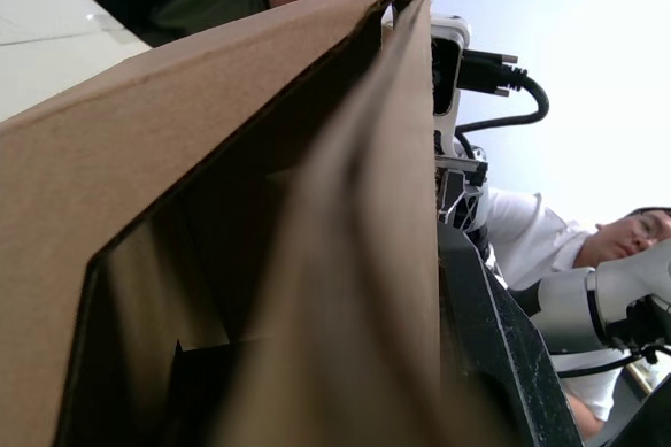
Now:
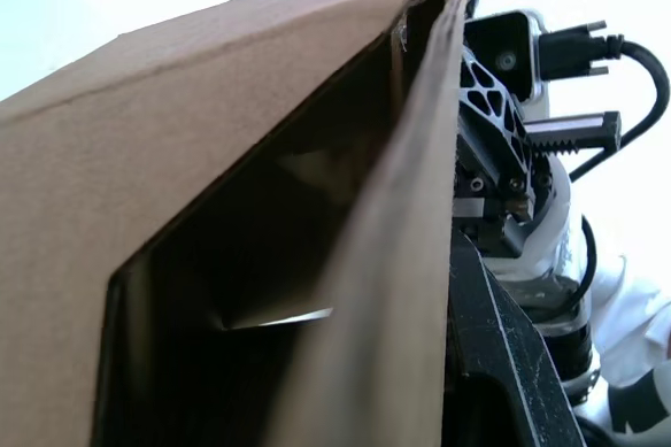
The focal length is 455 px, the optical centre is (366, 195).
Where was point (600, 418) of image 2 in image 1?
hidden
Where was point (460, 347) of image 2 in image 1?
on the gripper
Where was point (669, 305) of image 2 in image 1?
[575, 237]
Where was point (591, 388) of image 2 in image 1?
hidden
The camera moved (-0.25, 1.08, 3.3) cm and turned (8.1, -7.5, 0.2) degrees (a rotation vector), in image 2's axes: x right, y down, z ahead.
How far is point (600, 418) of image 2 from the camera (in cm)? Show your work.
Same point in image 1: hidden, so can't triangulate
Depth ≈ 33.9 cm
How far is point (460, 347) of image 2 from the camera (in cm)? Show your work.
Same point in image 1: it moves with the camera, so can't triangulate
Depth ≈ 6.7 cm
